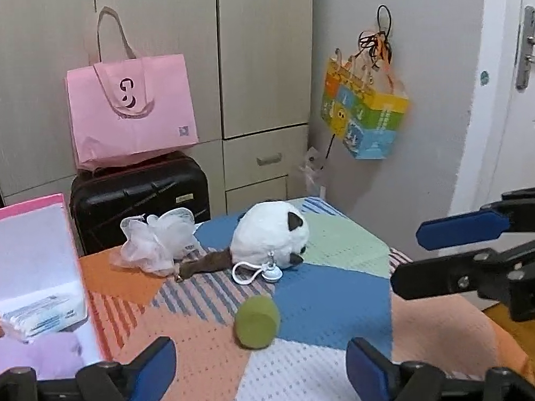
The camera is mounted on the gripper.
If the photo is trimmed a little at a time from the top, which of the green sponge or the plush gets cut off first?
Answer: the plush
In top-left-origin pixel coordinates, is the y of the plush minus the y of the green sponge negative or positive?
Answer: negative
